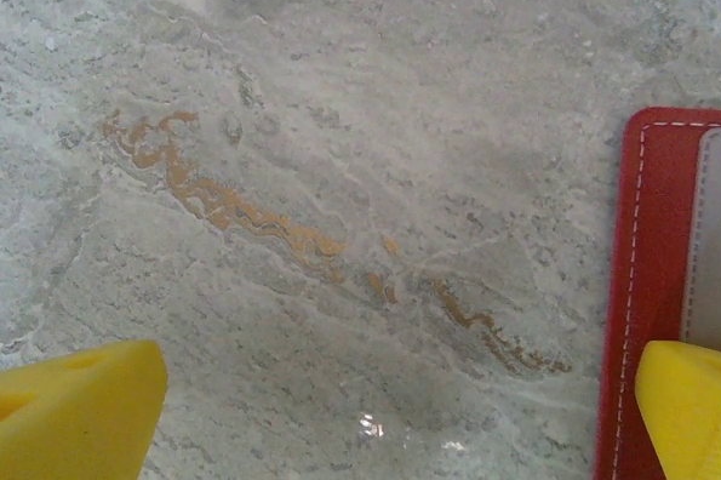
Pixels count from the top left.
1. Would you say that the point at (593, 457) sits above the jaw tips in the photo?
No.
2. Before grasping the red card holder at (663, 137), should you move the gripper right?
Yes.
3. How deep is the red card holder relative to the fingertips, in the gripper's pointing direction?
21 millimetres.
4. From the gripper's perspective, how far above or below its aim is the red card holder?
41 millimetres up.
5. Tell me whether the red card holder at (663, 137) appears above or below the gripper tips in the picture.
Above.
